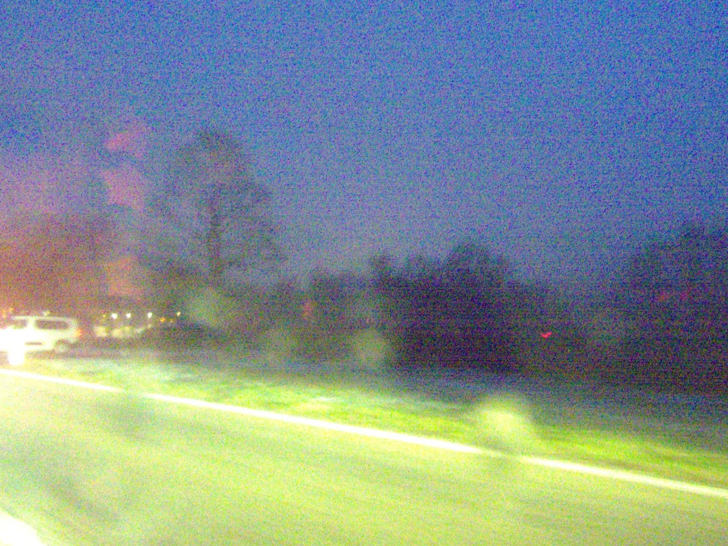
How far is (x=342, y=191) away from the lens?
2.36 m

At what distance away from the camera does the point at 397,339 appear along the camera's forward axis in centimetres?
3152

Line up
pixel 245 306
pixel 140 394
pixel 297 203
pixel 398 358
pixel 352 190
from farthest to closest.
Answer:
pixel 245 306 → pixel 398 358 → pixel 140 394 → pixel 297 203 → pixel 352 190

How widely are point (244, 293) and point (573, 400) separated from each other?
38926 millimetres

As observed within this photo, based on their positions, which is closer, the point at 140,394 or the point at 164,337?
the point at 140,394

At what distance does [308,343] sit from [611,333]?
1582cm

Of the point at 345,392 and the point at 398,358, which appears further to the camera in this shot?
the point at 398,358

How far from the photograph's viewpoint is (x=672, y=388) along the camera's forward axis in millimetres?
16612

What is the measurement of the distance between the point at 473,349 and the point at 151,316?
1013 inches

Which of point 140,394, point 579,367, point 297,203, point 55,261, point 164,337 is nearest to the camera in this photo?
point 297,203

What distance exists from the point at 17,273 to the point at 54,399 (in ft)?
119

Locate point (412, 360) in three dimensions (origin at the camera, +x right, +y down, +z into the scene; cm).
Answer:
(213, 370, 2590)

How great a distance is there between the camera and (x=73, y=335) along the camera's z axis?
30632 mm

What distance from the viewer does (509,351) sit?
2315cm

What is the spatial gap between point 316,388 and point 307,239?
10.4 meters

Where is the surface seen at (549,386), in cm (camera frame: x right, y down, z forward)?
(535, 318, 1681)

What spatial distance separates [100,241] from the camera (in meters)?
42.4

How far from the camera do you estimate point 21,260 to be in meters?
48.5

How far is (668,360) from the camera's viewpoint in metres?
20.4

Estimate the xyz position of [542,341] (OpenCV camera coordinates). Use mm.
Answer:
(7277, 2708, 23870)

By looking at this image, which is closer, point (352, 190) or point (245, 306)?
point (352, 190)

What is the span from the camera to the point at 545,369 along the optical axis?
2025cm

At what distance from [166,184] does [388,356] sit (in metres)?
32.3
